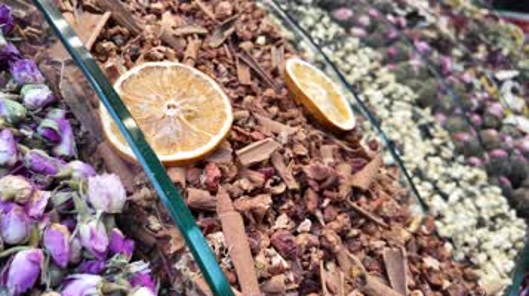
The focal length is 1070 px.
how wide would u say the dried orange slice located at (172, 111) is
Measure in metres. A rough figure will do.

0.06 m.

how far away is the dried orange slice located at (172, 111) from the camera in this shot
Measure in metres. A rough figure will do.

0.49 m.

